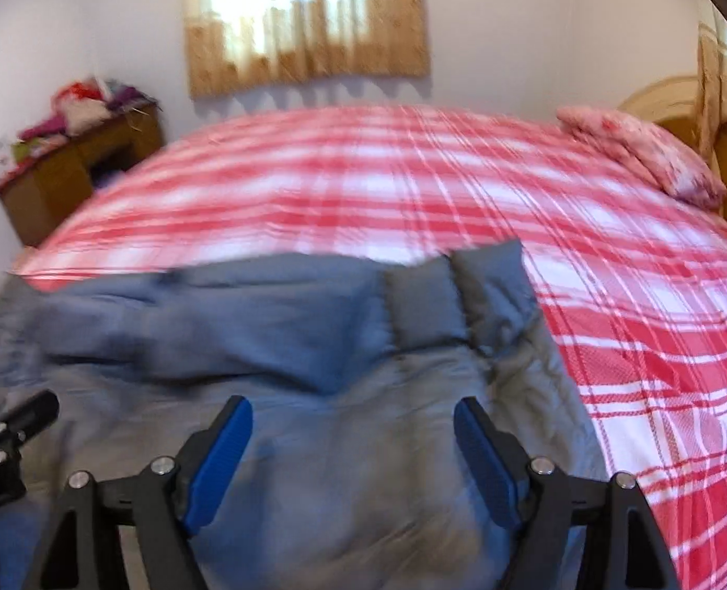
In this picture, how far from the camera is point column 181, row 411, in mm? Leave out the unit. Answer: 135
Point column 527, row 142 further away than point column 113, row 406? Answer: yes
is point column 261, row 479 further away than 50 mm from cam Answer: yes
